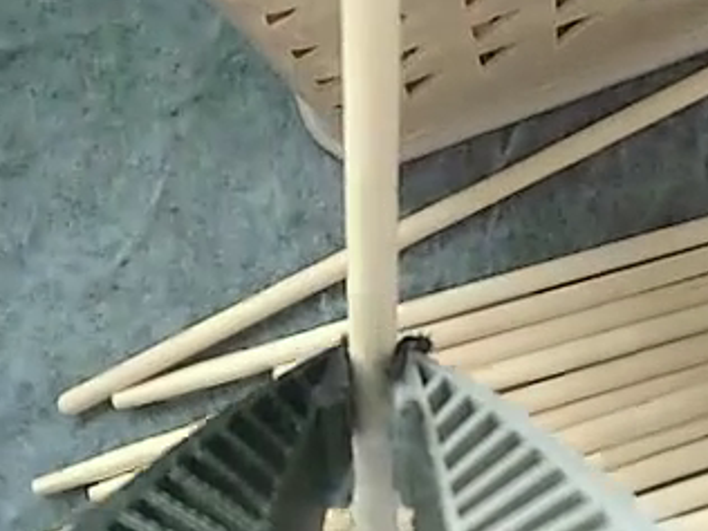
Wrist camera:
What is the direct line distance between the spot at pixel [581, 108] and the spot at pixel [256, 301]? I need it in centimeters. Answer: Approximately 8.5 cm.
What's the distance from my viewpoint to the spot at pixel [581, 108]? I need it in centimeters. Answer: 22.6 cm, roughly.
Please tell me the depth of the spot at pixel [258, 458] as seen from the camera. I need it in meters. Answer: Around 0.109 m.
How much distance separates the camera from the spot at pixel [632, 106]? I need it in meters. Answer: 0.220 m from the camera.
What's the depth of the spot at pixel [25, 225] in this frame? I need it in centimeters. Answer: Roughly 25.1 cm from the viewpoint.
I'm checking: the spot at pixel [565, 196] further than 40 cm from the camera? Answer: no
